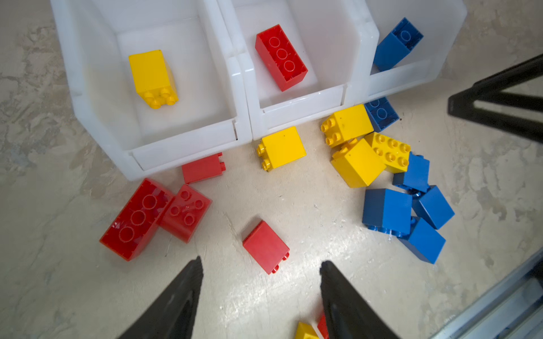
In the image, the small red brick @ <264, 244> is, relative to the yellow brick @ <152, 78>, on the right.
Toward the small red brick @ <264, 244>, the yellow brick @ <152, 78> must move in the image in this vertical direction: down.
